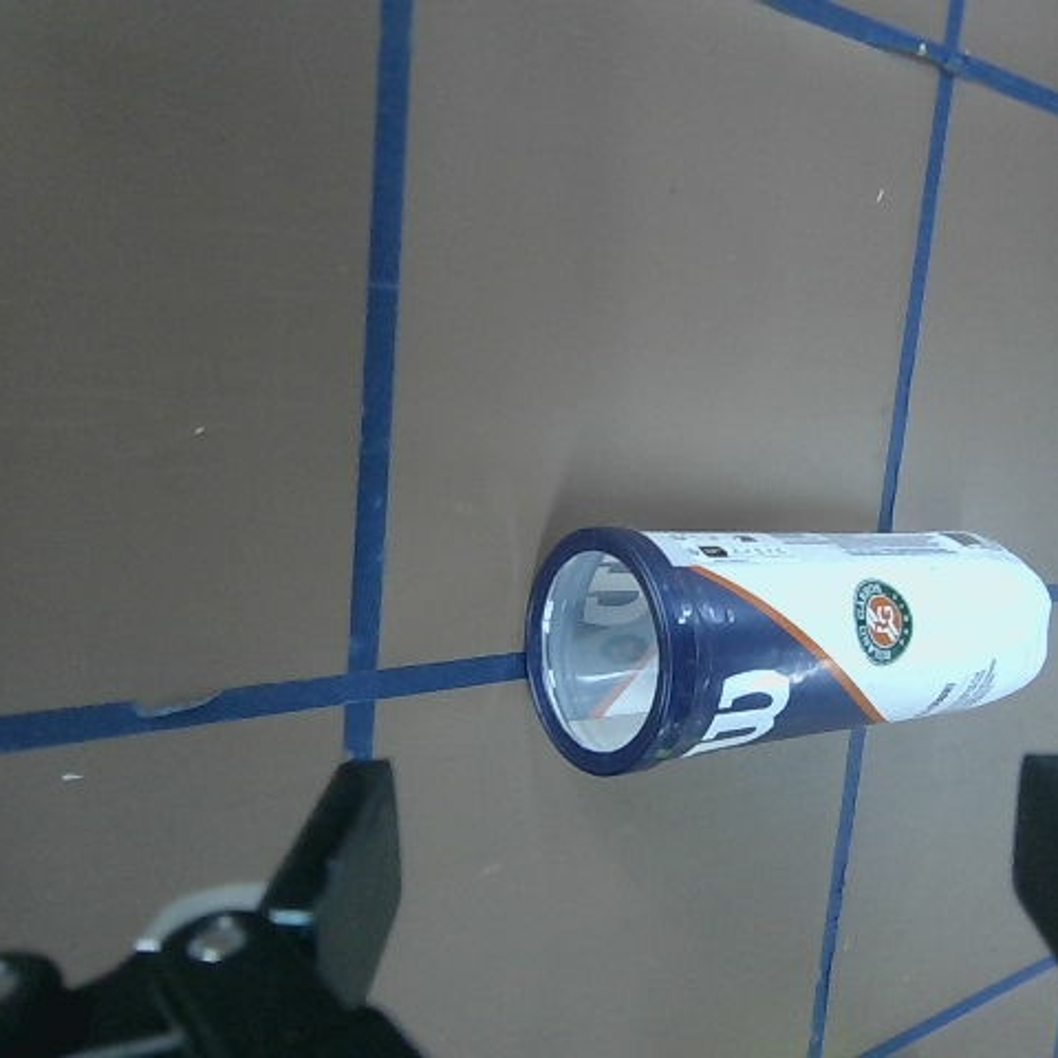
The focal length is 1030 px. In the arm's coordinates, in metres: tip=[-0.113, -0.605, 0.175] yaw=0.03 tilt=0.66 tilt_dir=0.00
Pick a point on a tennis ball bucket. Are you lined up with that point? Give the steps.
Tennis ball bucket: at (673, 644)
Where the gripper would land if lowered vertically: (300, 553)
Gap right in the image ≈ 0.080 m
Gap up in the image ≈ -0.026 m
Image right, in the arm's axes = (cos(yaw), sin(yaw)) = (cos(0.03), sin(0.03)) = (1.000, 0.030)
Image up, in the arm's axes = (-sin(yaw), cos(yaw)) = (-0.030, 1.000)
Move = gap right · image right + gap up · image up = 0.080 · (1.000, 0.030) + (-0.026) · (-0.030, 1.000) = (0.081, -0.024) m
Goal = tip + move = (-0.113, -0.605) + (0.081, -0.024) = (-0.032, -0.629) m
Distance to move = √(0.081² + (-0.024)²) = 0.084 m
Lined up (within 0.02 m)? 0.084 ≥ 0.02, so no
